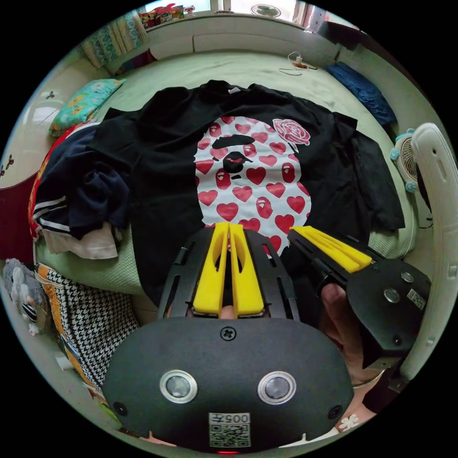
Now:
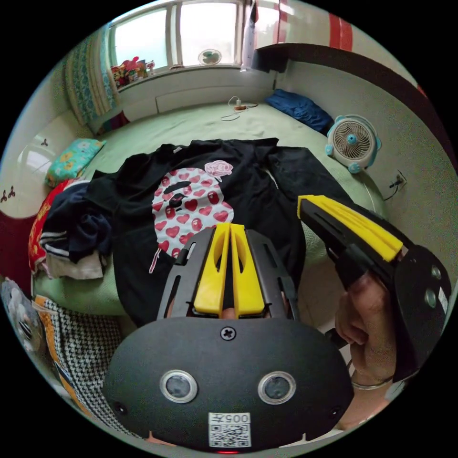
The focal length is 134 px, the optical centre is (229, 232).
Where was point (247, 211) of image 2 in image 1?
[329, 207]
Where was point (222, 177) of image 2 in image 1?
[298, 146]
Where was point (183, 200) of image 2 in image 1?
[245, 164]
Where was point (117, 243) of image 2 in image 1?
[138, 214]
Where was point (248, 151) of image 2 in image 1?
[326, 122]
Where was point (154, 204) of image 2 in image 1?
[198, 162]
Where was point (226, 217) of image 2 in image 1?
[302, 206]
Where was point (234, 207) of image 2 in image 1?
[311, 195]
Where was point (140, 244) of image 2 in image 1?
[175, 220]
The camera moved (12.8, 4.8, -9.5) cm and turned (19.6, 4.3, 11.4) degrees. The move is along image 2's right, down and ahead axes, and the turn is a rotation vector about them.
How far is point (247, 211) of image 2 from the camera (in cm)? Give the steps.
In image 1: (329, 207)
Lens distortion: too large to triangulate
Depth by eye ≈ 34.2 cm
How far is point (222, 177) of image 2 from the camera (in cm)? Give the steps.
In image 1: (298, 146)
Lens distortion: too large to triangulate
Depth by eye ≈ 40.7 cm
